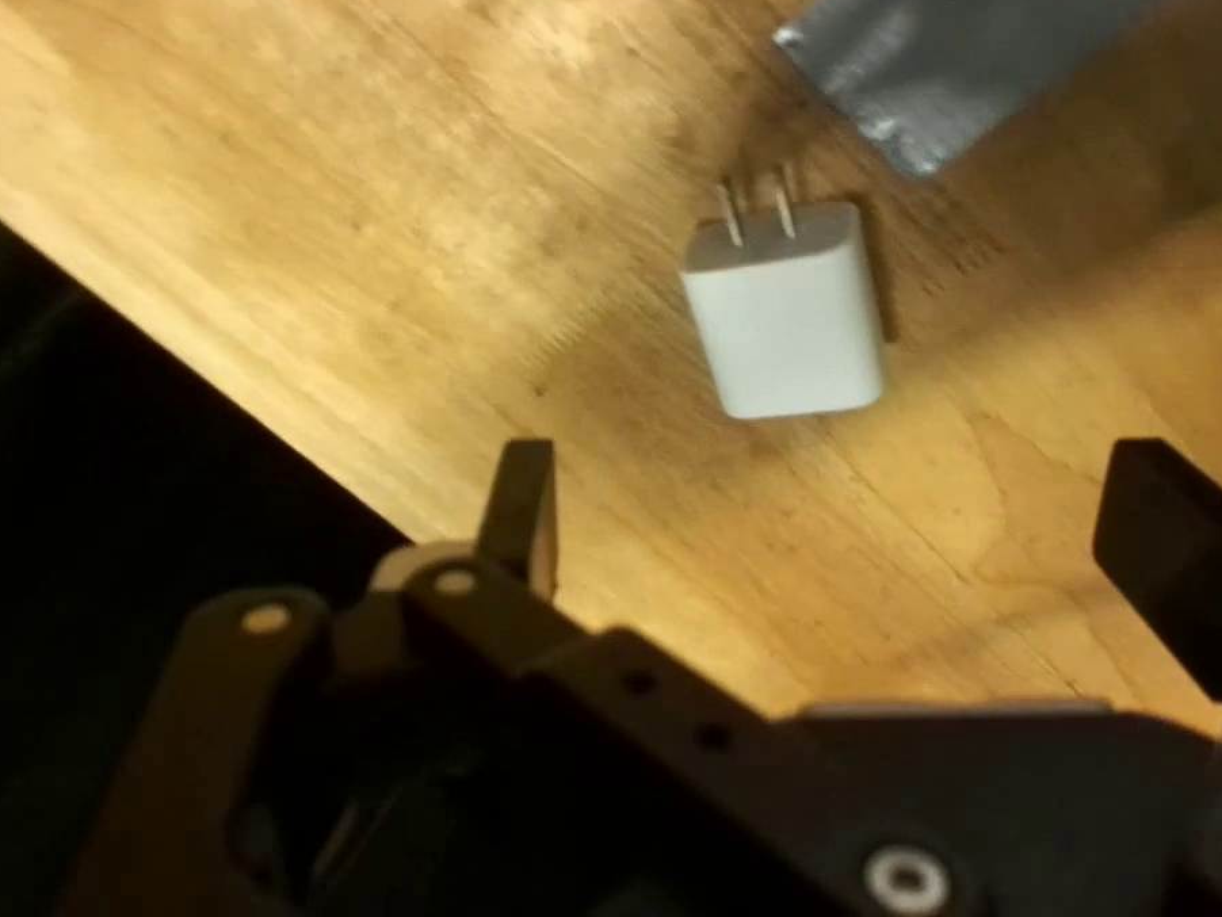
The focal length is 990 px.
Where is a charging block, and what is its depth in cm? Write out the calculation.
Position in the image: (774, 275)
Opposite edges: (772, 222), (795, 415)
Size in pixels = √((795 − 772)² + (415 − 222)²) = 194 px
Actual size ≈ 4.7 cm
Depth = focal length × actual size / size in pixels = 990 × 4.7 / 194 = 24.0 cm
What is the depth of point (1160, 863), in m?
0.075
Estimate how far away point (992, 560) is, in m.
0.295
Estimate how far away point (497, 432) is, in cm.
31.3
